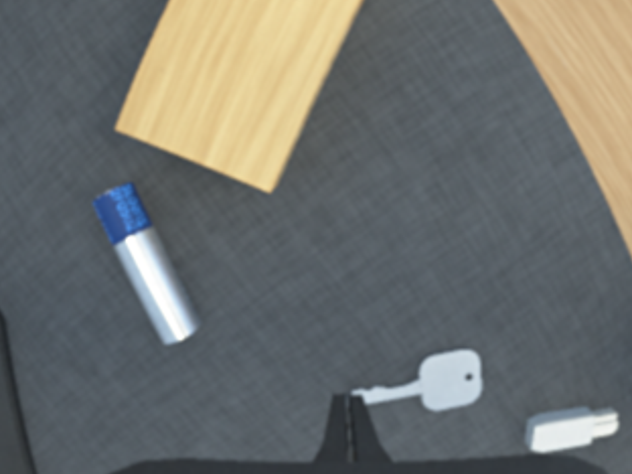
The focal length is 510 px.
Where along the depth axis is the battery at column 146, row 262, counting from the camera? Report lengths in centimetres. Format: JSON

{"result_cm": 18.9}

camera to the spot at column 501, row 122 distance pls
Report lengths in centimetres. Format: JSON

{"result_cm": 19.8}

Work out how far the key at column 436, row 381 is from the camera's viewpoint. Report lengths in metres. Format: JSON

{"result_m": 0.214}

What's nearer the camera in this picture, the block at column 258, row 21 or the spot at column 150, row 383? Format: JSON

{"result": "block at column 258, row 21"}

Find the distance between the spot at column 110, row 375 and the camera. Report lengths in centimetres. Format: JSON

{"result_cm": 21.6}

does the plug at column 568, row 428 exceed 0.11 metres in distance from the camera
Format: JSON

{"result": true}

